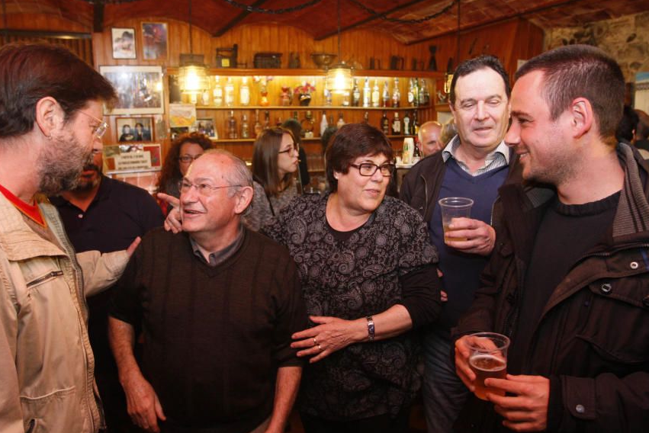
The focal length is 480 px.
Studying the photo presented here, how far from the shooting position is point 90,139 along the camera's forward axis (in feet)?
4.99

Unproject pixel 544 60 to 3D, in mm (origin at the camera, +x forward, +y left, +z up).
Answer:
(1505, -682, 484)

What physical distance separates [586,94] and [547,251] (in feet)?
1.64

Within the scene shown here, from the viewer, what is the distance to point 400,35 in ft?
28.3

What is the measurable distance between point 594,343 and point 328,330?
0.95m

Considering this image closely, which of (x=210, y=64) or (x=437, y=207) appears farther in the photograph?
(x=210, y=64)

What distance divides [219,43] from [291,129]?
2.83 metres

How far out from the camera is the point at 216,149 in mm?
2195

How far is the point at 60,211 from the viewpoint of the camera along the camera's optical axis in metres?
2.50

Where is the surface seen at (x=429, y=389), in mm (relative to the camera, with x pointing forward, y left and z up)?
(2328, -500, -821)

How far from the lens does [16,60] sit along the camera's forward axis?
1329 mm

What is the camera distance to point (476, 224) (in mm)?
1934

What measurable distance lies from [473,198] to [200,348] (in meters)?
1.38

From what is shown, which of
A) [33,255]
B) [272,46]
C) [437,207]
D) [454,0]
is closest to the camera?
[33,255]

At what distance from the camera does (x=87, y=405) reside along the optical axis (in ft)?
4.90

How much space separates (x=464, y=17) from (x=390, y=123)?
2258 mm

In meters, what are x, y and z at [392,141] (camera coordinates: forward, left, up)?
(8.97, -1.26, 1.39)

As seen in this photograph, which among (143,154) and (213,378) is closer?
(213,378)

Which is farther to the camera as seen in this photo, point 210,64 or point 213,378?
point 210,64

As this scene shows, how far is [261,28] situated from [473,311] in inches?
286

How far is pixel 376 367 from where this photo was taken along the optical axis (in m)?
2.03

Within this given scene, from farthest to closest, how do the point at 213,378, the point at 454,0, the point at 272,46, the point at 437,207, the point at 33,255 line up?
the point at 272,46 > the point at 454,0 > the point at 437,207 > the point at 213,378 > the point at 33,255

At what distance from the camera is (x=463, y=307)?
220cm
